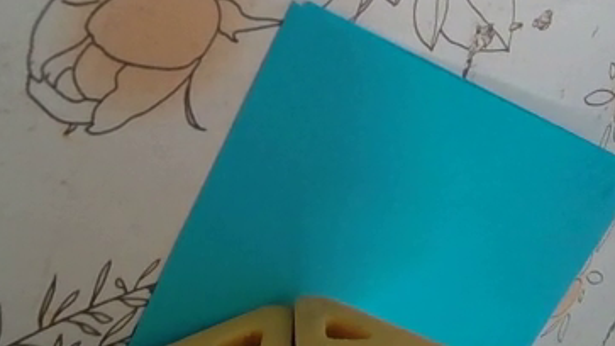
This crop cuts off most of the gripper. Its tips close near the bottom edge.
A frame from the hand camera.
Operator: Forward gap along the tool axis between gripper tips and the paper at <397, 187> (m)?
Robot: That'd be 0.010 m.
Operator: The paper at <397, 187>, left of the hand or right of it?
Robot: Right, as far as I can tell.
